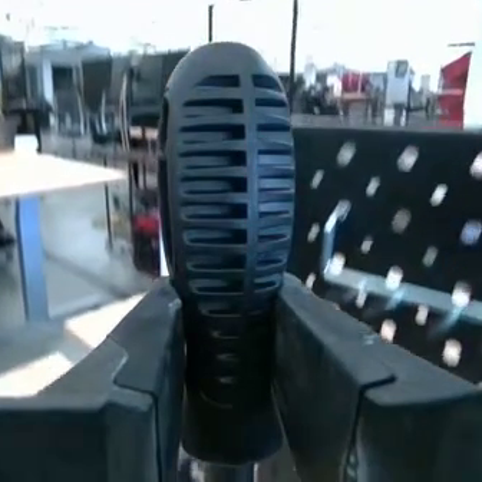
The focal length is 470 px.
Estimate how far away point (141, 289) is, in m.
2.709
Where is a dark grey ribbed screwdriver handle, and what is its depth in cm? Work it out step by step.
Position in the image: (227, 182)
Edges: (165, 253), (289, 253)
Apparent size = 289 - 165 = 124 px
True size ~ 2.5 cm
Distance from the camera = focal length * true size / apparent size = 470 * 2.5 / 124 = 9.5 cm
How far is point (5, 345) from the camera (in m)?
2.128
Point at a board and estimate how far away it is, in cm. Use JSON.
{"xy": [462, 253], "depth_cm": 17.4}
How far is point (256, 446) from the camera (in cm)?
9.7
